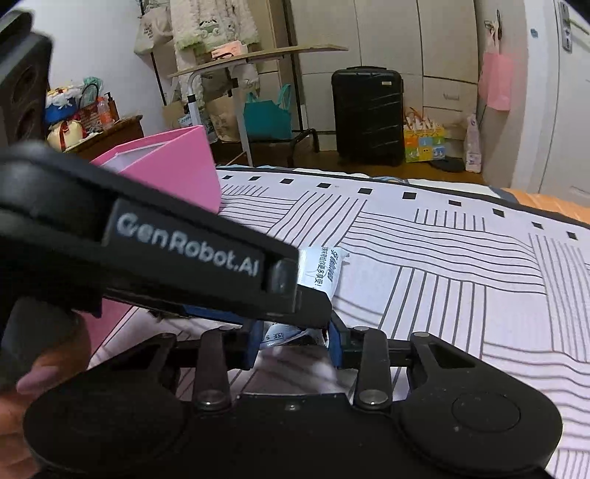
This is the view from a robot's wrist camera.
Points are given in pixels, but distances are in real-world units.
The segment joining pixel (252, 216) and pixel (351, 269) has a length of 13.4 cm.
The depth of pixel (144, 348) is 7.6 cm.
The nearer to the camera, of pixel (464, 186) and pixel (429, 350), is pixel (429, 350).
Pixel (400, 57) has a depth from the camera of 112.5 cm.
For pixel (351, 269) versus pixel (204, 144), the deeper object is pixel (204, 144).
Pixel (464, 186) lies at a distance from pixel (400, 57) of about 130.9 cm.
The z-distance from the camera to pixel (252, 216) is 29.9 cm.
